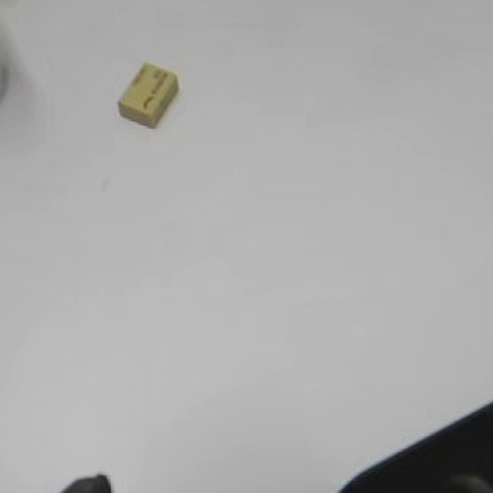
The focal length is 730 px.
Do you know how wide the yellow eraser near column 153, row 89 is (centimeters)? Tell me briefly.
The estimated width of the yellow eraser near column 153, row 89 is 2.3 cm.
Report the longest visible dimension of the yellow eraser near column 153, row 89. I need it in centimeters. Tell me briefly.
Measured end to end, the yellow eraser near column 153, row 89 is approximately 3.4 cm.
